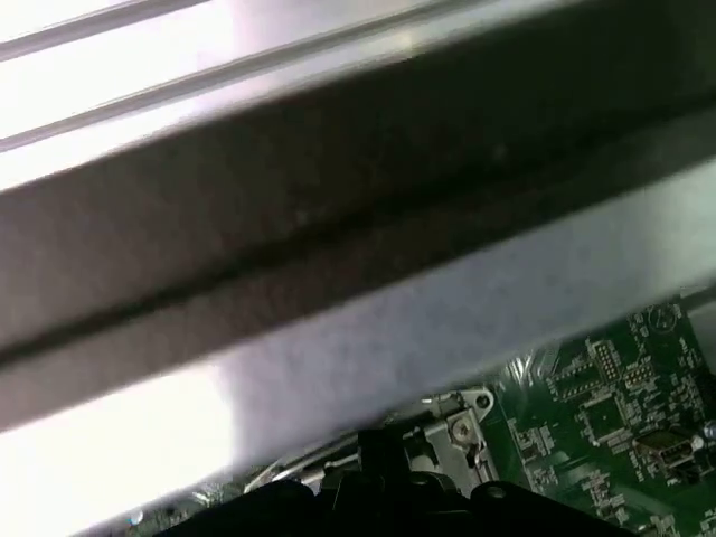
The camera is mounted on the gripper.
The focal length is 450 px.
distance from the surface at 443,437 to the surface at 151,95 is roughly 18.7 centimeters
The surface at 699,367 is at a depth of 18.4 centimeters.
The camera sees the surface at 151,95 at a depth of 19.1 centimeters.
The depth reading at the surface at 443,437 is 16.7 centimeters.
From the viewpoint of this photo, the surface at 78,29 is 19.0 centimeters away.
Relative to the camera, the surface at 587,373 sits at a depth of 18.0 centimeters.
